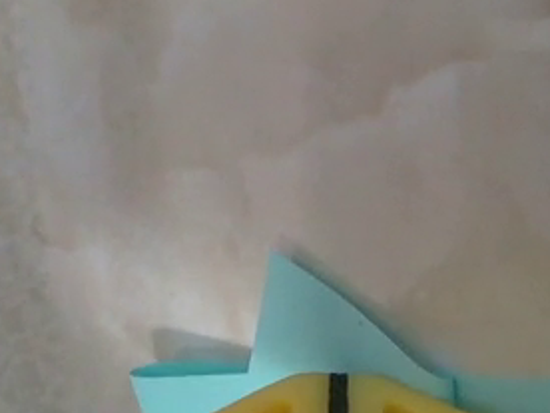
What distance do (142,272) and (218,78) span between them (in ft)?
0.137

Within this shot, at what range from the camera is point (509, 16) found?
7.0cm

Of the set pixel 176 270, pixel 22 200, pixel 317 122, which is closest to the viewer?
pixel 317 122

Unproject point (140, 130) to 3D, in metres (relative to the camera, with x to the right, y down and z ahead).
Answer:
(-0.021, -0.012, 0.124)

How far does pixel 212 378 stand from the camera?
12.0 cm

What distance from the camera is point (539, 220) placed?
0.073 meters

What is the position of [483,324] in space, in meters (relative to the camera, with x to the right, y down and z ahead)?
(0.021, 0.012, 0.081)

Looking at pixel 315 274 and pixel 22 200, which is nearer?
pixel 315 274

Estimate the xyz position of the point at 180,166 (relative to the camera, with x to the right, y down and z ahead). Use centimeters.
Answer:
(-1.4, -0.6, 11.8)

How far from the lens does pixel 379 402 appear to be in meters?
0.084

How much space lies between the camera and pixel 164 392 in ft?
0.432

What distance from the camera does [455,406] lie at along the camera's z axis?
0.284 ft

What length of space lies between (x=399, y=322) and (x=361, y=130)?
22 mm

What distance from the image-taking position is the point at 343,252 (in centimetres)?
9.5

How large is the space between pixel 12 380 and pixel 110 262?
2.66 inches

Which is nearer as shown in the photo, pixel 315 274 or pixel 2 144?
pixel 315 274

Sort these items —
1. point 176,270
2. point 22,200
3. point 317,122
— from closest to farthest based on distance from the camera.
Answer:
1. point 317,122
2. point 176,270
3. point 22,200

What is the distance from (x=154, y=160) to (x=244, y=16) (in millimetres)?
33

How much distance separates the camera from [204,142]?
112 millimetres

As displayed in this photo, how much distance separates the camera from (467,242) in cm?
8.0

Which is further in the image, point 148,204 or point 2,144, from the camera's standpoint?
point 2,144

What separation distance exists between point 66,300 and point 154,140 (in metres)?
0.052

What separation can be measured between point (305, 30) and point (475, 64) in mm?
24
